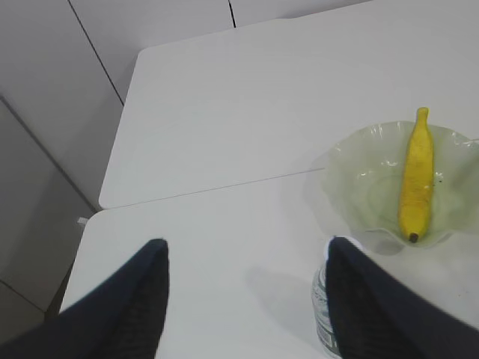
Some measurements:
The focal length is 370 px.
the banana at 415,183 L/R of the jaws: right
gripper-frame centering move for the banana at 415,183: right by 9.0 in, then down by 4.9 in
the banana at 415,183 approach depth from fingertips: 13.9 in
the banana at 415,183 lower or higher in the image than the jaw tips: higher
